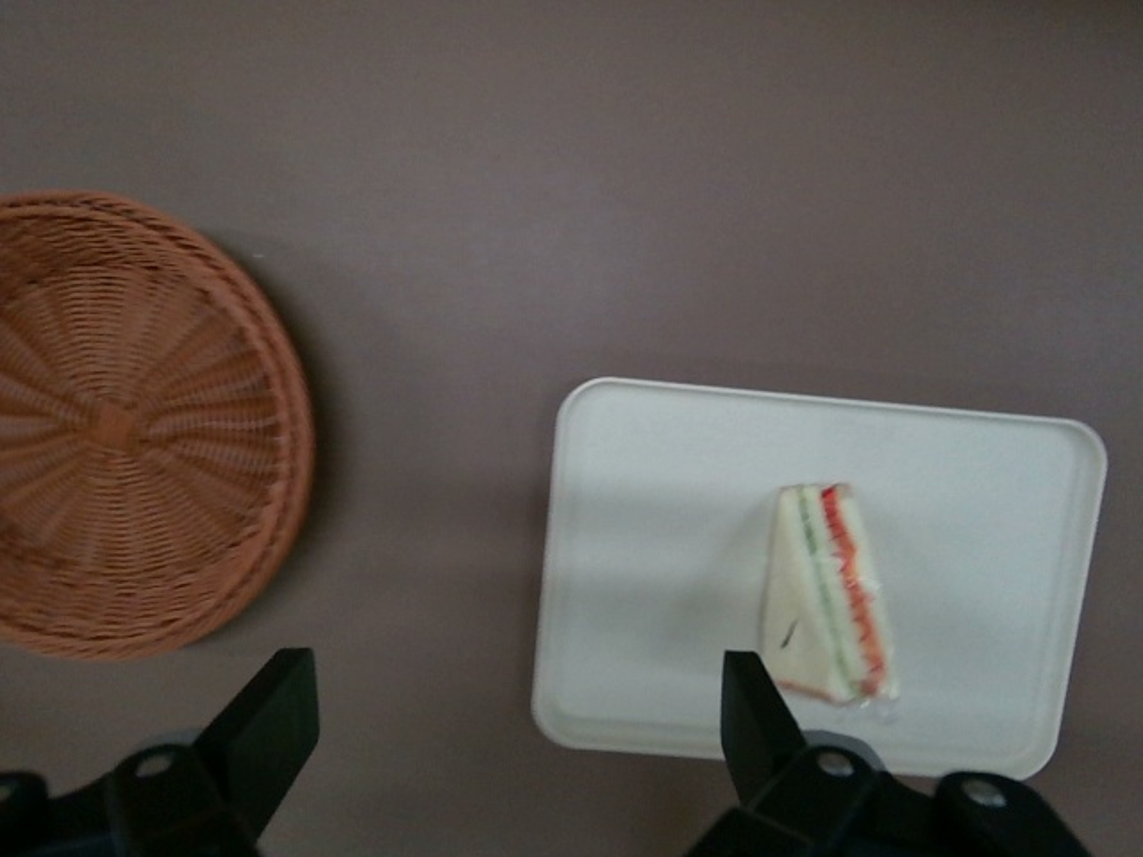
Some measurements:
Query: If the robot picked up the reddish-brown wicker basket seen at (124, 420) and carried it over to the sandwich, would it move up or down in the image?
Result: down
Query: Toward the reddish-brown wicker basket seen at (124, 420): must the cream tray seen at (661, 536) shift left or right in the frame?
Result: left
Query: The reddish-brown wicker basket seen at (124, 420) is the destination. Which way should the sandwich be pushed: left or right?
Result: left
